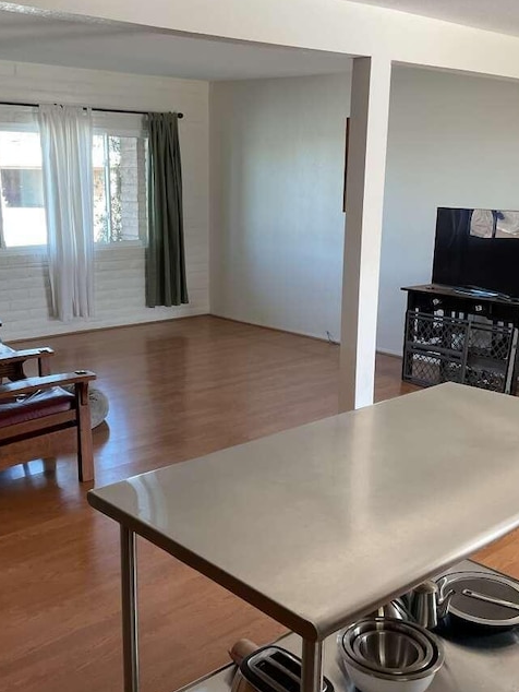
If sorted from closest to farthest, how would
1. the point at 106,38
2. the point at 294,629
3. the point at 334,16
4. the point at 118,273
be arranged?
the point at 294,629 < the point at 334,16 < the point at 106,38 < the point at 118,273

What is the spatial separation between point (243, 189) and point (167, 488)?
6.04 meters

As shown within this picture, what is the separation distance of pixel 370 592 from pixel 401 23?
2944 mm

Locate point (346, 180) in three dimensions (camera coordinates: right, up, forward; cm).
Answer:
(41, 79, 359)

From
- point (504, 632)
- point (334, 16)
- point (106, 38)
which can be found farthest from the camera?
point (106, 38)

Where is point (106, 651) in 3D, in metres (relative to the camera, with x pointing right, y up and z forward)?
(-0.49, -0.97, 2.35)

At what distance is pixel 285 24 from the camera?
2.97m

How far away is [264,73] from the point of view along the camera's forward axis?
6498 millimetres

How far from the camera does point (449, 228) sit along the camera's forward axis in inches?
211

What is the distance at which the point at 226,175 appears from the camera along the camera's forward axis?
7540 mm

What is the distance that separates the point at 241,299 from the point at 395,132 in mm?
2428

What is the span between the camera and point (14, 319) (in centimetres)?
657

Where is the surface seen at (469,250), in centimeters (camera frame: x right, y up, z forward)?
(146, 66, 525)

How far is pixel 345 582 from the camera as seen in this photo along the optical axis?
49.4 inches

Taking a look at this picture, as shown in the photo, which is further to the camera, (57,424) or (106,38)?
(106,38)

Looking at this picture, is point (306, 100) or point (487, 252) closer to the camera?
point (487, 252)

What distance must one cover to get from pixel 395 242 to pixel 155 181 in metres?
2.43

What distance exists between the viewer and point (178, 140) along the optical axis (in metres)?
7.26

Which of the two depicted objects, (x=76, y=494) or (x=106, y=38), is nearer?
(x=76, y=494)

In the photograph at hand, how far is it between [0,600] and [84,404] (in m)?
1.19

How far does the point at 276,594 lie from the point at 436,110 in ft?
16.7

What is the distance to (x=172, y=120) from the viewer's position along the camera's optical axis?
23.4 feet

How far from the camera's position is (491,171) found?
5.41 meters
